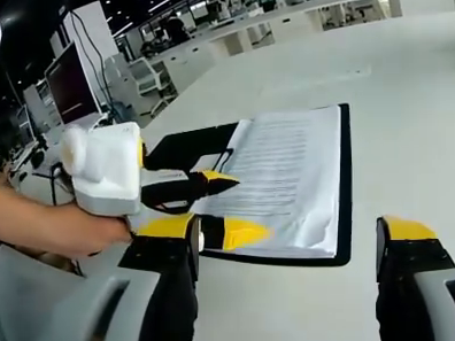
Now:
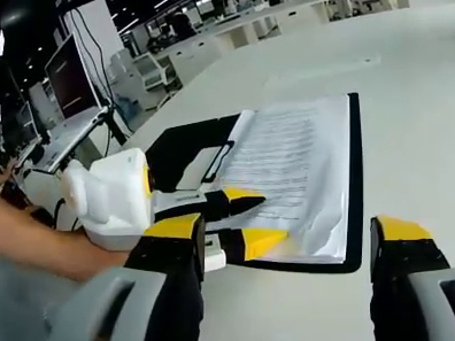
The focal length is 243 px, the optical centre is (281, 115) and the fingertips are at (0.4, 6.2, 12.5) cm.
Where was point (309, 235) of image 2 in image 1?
[302, 232]
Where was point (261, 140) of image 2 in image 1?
[257, 146]
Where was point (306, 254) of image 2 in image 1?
[299, 249]
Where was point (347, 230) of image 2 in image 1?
[338, 227]
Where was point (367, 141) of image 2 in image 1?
[356, 148]
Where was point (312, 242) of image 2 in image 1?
[304, 239]
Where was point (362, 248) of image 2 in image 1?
[351, 244]
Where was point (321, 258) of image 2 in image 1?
[314, 253]
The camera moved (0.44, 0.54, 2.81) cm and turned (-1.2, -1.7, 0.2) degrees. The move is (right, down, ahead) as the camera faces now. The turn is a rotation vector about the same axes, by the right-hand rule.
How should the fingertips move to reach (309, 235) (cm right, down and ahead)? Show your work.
Match in image 1: (302, 232)
Lens distortion: too large to triangulate
Depth ≈ 20.6 cm
Right of the camera ≈ 2.6 cm
Down from the camera ≈ 11.3 cm
Offset = (right, down, depth) - fingertips = (2.6, 11.3, 20.6) - (0.4, 6.2, 12.5) = (2.2, 5.1, 8.1) cm
Between the fingers? no
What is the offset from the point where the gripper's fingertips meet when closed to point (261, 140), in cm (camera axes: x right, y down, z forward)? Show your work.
Match in image 1: (257, 146)
Lens distortion: small
With the camera's turn undone = (257, 146) rotated by (1.2, 1.7, -0.2) degrees = (264, 141)
Disparity in x = 264 - 261 = 3 px, too small to triangulate
Depth ≈ 37.7 cm
Right of the camera = (x - centre x) * depth / focal length = (261 - 281) * 37.7 / 243 = -3.1 cm
Down from the camera = (y - centre y) * depth / focal length = (140 - 115) * 37.7 / 243 = 3.9 cm
Offset = (right, down, depth) - fingertips = (-3.1, 3.9, 37.7) - (0.4, 6.2, 12.5) = (-3.5, -2.3, 25.2) cm
Between the fingers? no
